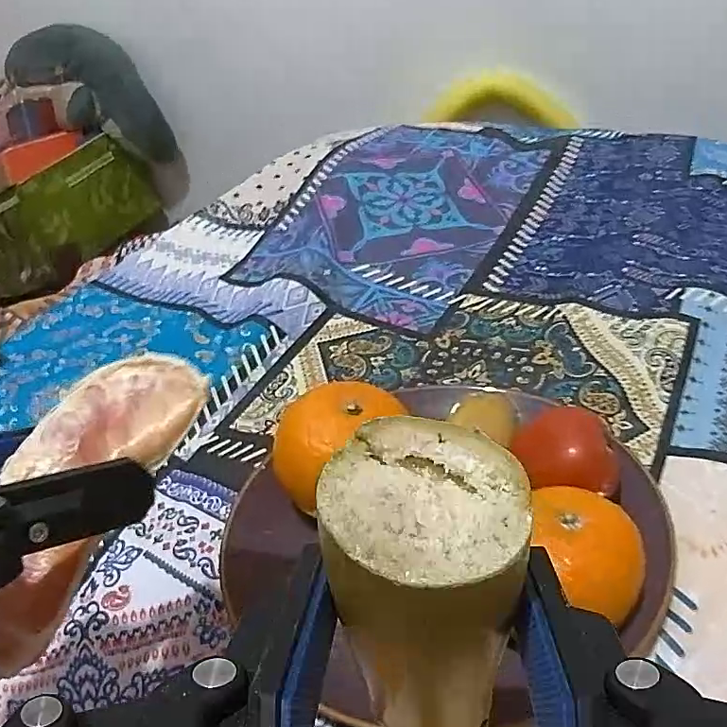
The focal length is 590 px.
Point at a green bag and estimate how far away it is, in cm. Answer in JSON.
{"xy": [65, 216], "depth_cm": 122.0}
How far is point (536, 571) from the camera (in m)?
0.103
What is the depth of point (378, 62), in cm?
115.4
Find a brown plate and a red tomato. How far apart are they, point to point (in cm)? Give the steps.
Brown plate: pixel (270, 531), depth ~ 26.2 cm
Red tomato: pixel (564, 446), depth ~ 23.8 cm
Difference across the image ~ 13.5 cm
Depth difference = 26.2 - 23.8 = 2.4 cm
Total distance = sqrt(difference across the image**2 + depth difference**2) = sqrt(13.5**2 + 2.4**2) = 13.7 cm
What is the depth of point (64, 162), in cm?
118.9
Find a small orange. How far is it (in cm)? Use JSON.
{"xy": [596, 548], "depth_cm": 19.2}
